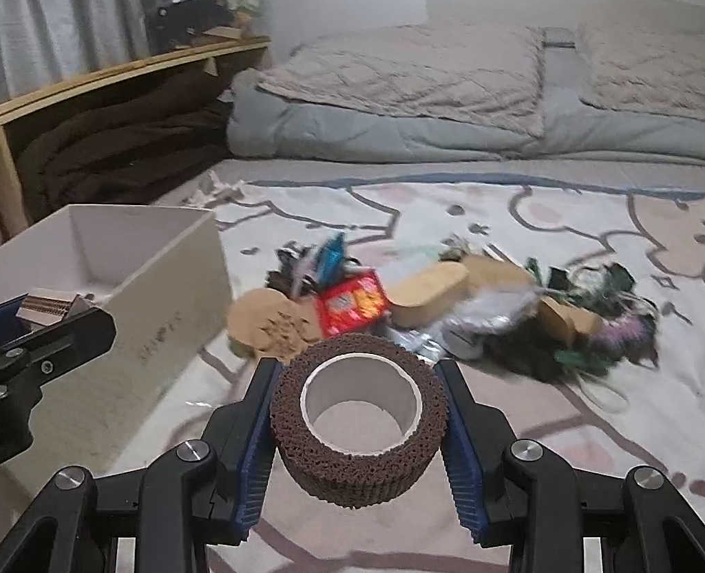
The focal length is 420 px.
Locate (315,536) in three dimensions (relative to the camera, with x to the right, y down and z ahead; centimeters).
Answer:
(-2.3, 15.2, 22.6)

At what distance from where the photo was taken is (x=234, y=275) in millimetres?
530

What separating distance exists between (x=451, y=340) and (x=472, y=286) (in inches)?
2.64

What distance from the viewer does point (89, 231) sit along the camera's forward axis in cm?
48.3

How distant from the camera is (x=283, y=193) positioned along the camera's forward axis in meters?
0.719

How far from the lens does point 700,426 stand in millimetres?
221

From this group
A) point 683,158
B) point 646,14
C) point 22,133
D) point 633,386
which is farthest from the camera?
point 646,14

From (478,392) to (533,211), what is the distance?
0.332 metres

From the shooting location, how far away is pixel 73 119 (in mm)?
624

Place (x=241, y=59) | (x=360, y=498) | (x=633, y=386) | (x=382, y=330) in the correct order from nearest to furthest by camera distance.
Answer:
(x=360, y=498) < (x=633, y=386) < (x=382, y=330) < (x=241, y=59)

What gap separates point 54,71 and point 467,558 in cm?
128.6

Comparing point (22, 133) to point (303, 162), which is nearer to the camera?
point (22, 133)

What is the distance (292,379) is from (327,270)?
0.320m

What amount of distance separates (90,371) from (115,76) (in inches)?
30.80

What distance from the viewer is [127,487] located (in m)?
0.071

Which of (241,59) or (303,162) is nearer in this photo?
(303,162)

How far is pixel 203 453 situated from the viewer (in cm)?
7.6

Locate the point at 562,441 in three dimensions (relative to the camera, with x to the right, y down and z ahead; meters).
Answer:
(0.142, 0.108, 0.252)

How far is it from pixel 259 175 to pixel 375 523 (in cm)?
82.2

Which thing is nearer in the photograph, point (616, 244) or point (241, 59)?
point (616, 244)

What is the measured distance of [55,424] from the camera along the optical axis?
8.97 inches

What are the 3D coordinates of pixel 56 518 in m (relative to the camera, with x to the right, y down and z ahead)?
(-0.053, 0.042, 0.054)

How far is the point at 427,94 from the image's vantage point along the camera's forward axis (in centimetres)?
87.6
